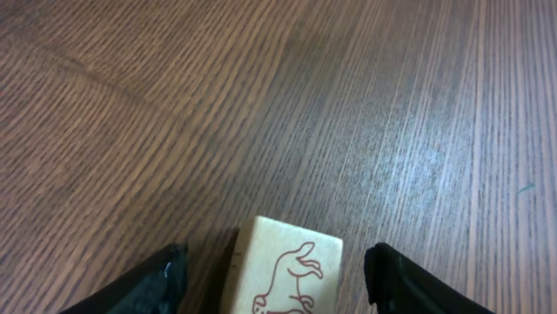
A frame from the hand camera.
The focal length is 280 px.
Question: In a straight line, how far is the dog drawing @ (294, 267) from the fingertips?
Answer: 1.5 centimeters

